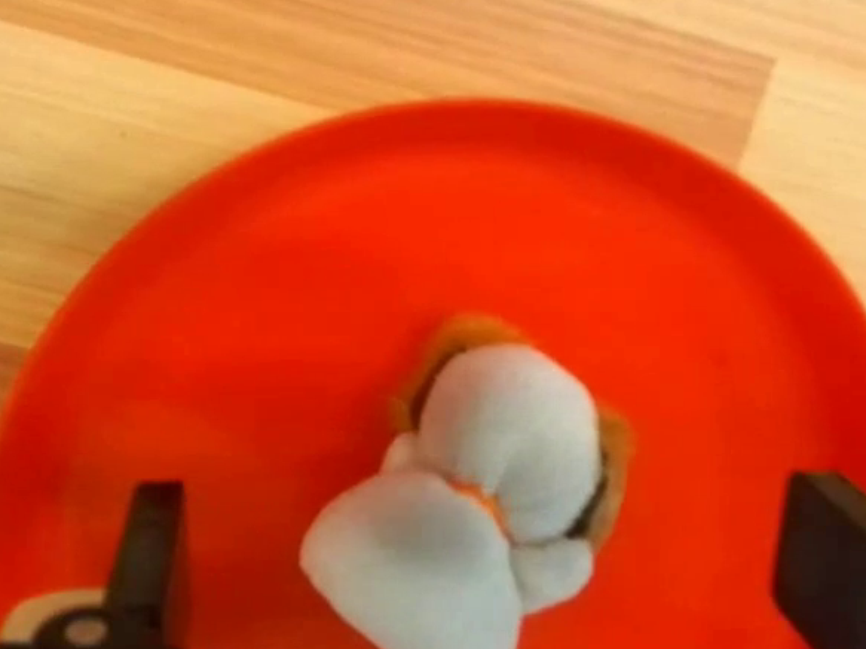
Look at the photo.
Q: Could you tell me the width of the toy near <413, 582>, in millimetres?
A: 59mm.
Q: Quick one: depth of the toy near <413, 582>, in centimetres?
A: 19cm.
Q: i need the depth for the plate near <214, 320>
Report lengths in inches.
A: 8in.
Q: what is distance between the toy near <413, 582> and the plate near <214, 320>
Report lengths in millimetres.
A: 66mm.
